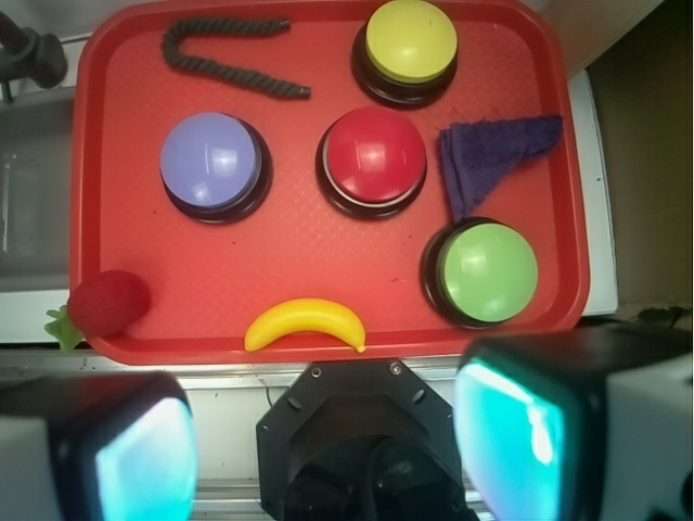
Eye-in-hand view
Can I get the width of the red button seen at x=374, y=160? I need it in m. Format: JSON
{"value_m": 0.074}
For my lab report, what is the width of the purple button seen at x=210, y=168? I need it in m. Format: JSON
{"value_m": 0.071}
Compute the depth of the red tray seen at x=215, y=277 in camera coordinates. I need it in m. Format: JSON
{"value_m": 0.282}
